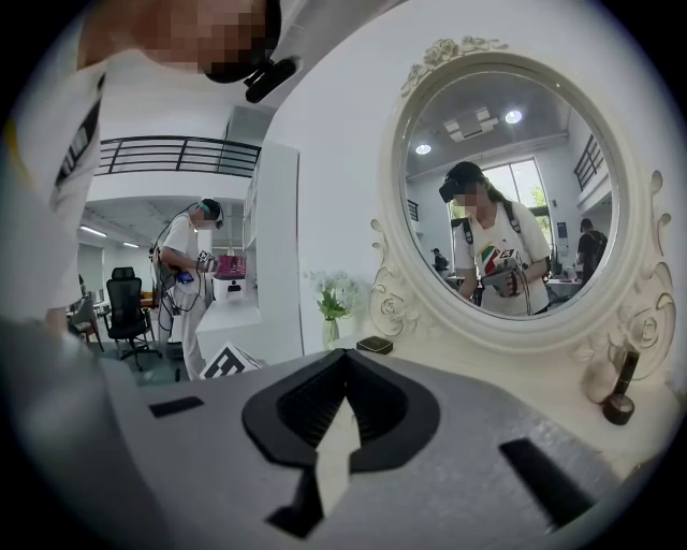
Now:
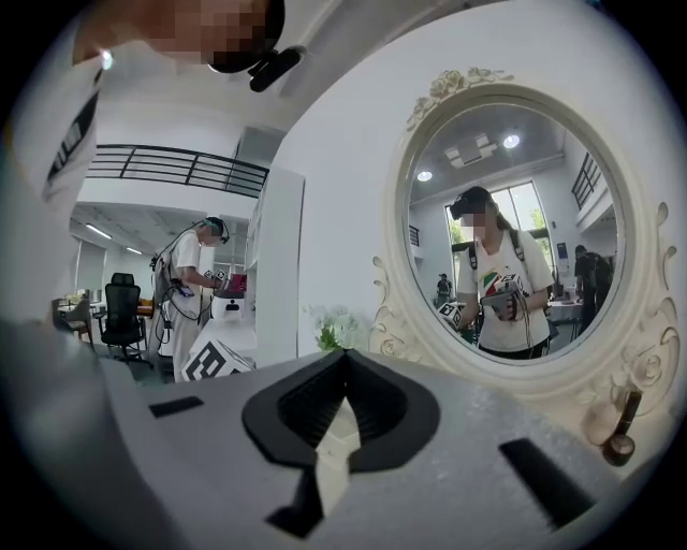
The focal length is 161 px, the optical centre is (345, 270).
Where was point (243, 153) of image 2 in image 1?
[233, 132]
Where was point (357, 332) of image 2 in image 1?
[358, 295]
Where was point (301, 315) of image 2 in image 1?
[302, 288]
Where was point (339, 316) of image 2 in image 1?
[340, 280]
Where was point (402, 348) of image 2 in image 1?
[401, 306]
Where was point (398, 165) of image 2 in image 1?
[393, 131]
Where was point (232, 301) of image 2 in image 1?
[233, 282]
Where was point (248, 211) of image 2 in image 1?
[242, 191]
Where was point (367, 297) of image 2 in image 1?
[366, 262]
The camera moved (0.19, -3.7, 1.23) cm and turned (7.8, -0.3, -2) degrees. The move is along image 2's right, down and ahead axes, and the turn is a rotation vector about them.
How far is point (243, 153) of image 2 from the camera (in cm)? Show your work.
Same point in image 1: (233, 132)
Lens distortion: too large to triangulate
Depth by eye ≈ 316.1 cm
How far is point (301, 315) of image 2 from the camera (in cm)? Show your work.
Same point in image 1: (302, 288)
Lens distortion: small
Without the rotation = (302, 288) rotated by (-7.8, 0.3, 2) degrees = (301, 309)
Parallax in y = 309 - 315 = -6 px, too small to triangulate
Depth by eye ≈ 90.4 cm
